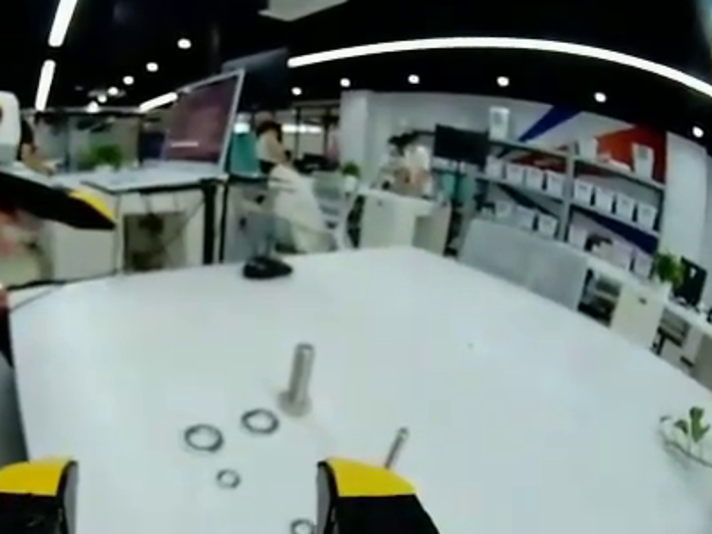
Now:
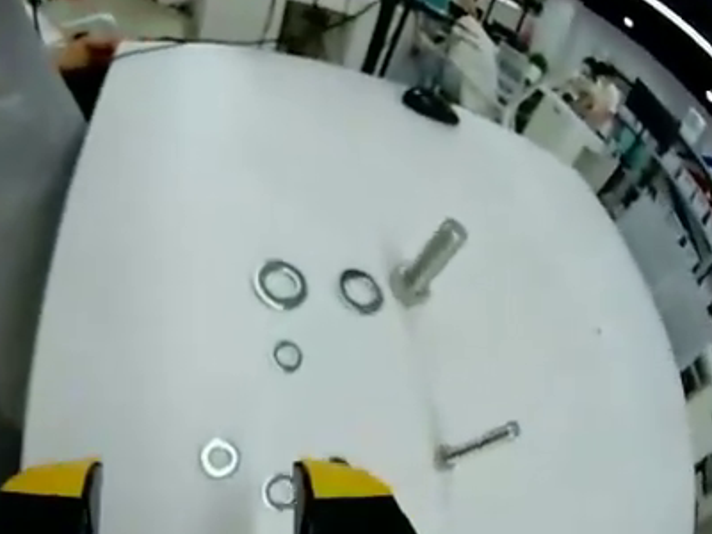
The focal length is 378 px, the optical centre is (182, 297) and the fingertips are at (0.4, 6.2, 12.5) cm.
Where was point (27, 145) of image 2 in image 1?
out of view
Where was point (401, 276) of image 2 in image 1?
[284, 397]
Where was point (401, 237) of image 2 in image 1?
[273, 372]
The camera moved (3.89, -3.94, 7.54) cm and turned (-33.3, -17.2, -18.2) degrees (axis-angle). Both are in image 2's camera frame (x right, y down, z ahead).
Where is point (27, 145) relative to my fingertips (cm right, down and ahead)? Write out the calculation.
In image 1: out of view, so can't triangulate
Depth by eye ≈ 25.6 cm
Right of the camera ≈ -11.9 cm
Down from the camera ≈ -11.7 cm
From the fingertips = (right, down, depth) − fingertips = (-11.9, -11.7, 25.6) − (0.4, 6.2, 12.5) = (-12.3, -17.9, 13.1) cm
Is that point where the fingertips would close? no
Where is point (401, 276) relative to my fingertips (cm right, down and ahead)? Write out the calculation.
In image 1: (284, 397)
Lens distortion: too large to triangulate
Depth by eye ≈ 23.6 cm
Right of the camera ≈ 15.5 cm
Down from the camera ≈ -1.5 cm
From the fingertips = (right, down, depth) − fingertips = (15.5, -1.5, 23.6) − (0.4, 6.2, 12.5) = (15.1, -7.7, 11.1) cm
Is that point where the fingertips would close? no
